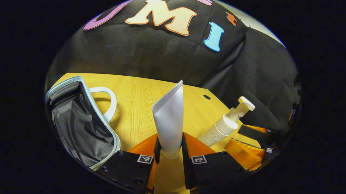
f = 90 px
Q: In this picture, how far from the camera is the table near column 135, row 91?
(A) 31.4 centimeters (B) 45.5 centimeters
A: A
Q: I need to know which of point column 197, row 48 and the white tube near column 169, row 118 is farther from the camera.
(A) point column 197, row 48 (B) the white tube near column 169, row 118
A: A
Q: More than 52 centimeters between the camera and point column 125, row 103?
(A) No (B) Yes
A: A
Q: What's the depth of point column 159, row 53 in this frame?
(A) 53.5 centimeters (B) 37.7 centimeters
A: B
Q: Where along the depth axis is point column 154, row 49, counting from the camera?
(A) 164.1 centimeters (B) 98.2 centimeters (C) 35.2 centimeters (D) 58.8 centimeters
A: C
